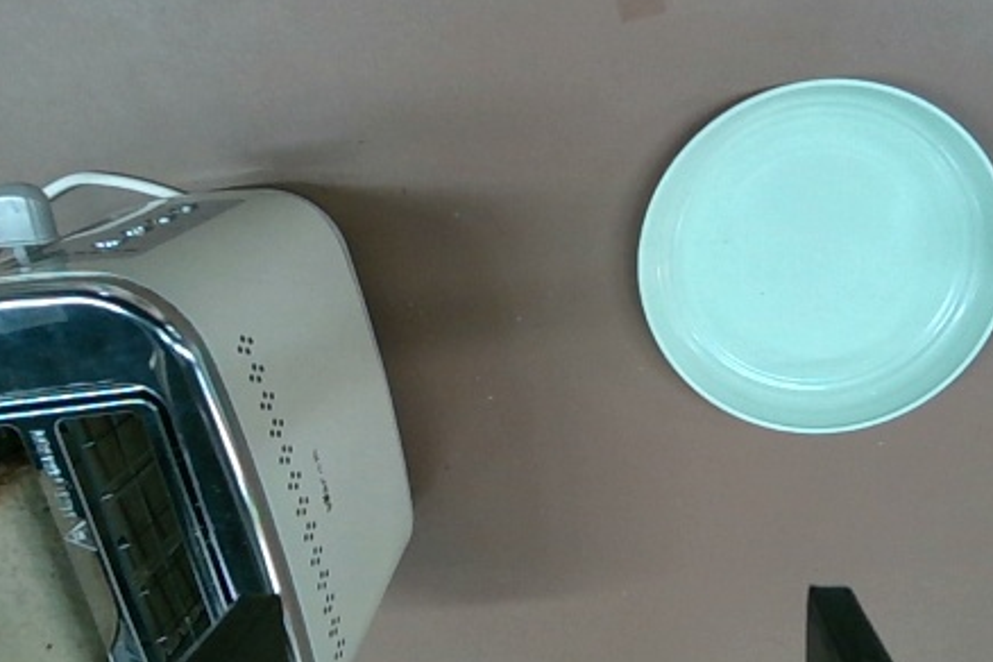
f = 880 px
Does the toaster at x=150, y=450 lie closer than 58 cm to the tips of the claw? yep
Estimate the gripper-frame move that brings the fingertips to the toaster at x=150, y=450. left by 18.6 cm, down by 3.0 cm, forward by 20.7 cm
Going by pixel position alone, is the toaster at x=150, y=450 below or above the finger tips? above
